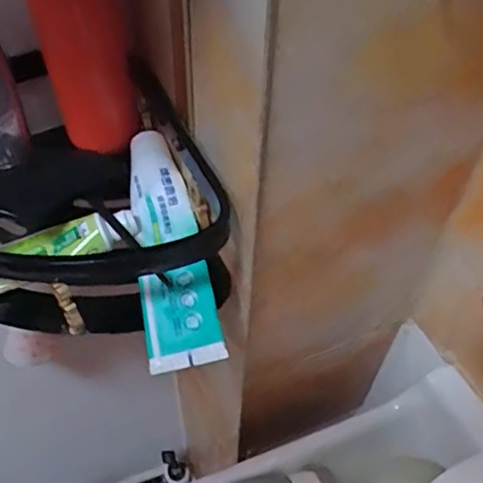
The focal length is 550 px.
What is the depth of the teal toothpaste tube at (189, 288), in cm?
35.4
